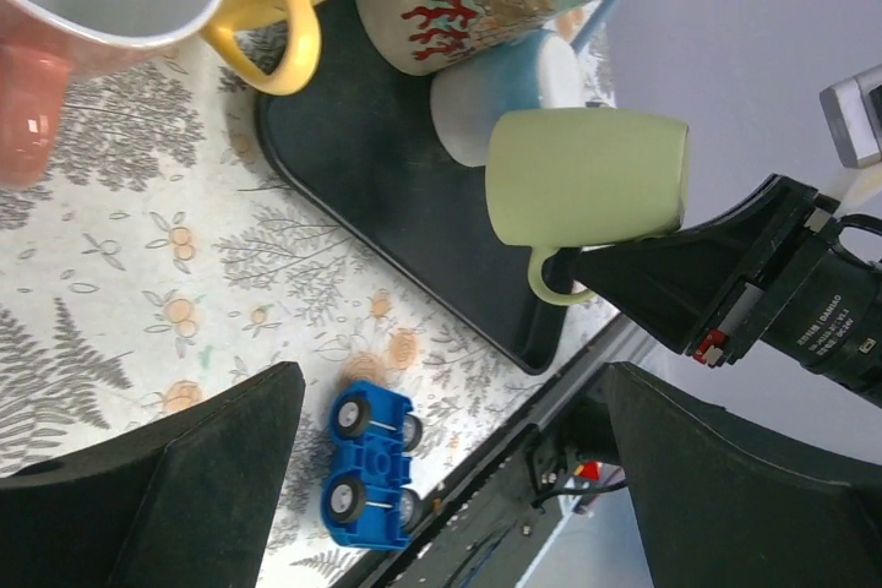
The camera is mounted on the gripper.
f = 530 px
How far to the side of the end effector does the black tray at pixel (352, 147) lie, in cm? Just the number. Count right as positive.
-7.1

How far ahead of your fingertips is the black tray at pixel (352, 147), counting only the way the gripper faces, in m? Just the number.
0.211

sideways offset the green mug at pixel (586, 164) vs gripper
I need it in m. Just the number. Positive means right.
0.066

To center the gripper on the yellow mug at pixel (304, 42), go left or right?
left

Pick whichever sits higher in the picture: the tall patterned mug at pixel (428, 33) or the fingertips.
the tall patterned mug at pixel (428, 33)

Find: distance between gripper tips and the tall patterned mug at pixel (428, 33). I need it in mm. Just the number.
262

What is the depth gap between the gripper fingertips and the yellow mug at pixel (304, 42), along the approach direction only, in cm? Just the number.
12.6

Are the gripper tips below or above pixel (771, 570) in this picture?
above

